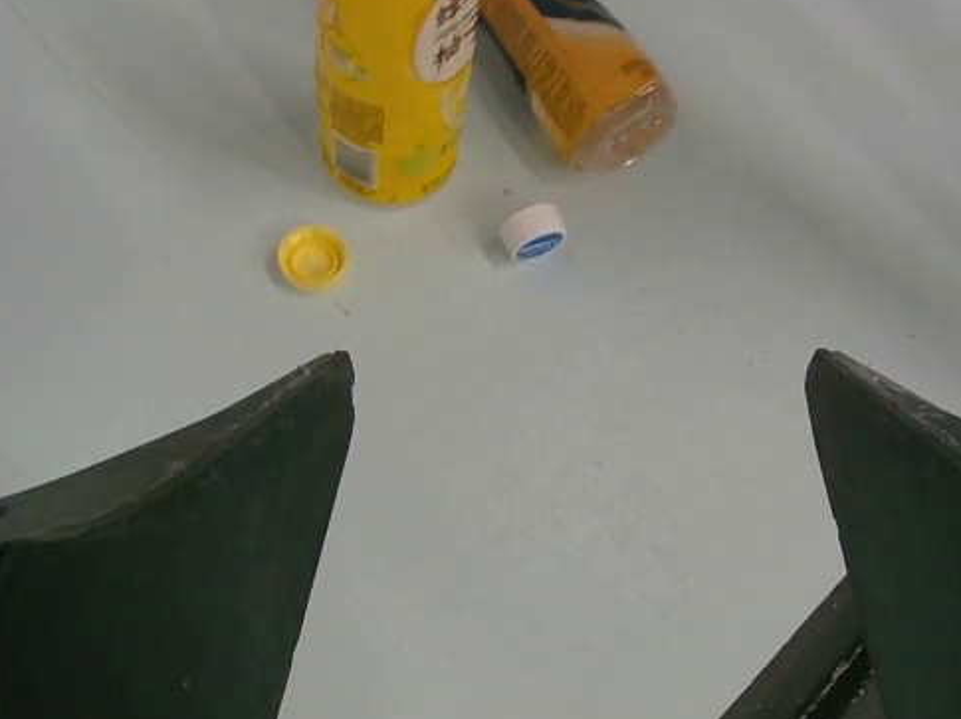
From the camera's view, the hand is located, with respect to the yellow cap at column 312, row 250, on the right.
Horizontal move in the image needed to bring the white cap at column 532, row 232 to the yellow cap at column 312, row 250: left.
